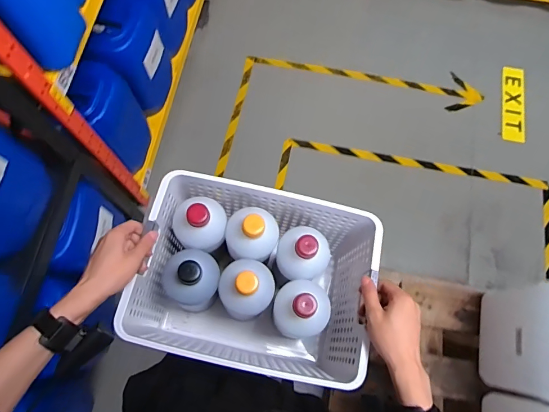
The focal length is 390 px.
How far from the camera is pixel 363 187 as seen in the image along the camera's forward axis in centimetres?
163.1

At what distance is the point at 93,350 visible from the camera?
0.491 m

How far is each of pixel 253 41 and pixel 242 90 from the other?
0.572 metres

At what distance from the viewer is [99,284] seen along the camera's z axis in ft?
1.582

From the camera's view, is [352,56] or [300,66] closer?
[300,66]

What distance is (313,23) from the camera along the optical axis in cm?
216.2

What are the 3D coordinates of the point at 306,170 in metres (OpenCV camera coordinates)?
(0.142, -0.154, 1.696)

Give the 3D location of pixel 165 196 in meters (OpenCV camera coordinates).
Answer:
(-0.167, -0.014, 0.591)

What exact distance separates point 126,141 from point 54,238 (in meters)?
0.468

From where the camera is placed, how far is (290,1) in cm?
214.0

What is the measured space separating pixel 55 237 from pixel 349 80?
56.33 inches

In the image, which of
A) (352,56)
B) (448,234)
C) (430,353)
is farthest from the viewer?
(352,56)

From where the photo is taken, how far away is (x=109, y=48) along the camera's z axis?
123.3 centimetres

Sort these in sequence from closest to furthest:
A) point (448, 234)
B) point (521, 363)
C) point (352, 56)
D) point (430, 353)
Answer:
point (521, 363)
point (430, 353)
point (448, 234)
point (352, 56)

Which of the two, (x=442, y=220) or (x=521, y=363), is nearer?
(x=521, y=363)

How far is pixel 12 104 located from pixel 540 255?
186.2 cm

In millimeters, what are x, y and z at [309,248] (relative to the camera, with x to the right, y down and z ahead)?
(51, 61, 561)

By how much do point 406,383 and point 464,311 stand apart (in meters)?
0.472

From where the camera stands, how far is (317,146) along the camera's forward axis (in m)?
1.744

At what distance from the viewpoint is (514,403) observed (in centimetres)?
71.1

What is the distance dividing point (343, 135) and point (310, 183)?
0.383 meters

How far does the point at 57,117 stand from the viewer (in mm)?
944

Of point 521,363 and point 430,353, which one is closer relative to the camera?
point 521,363
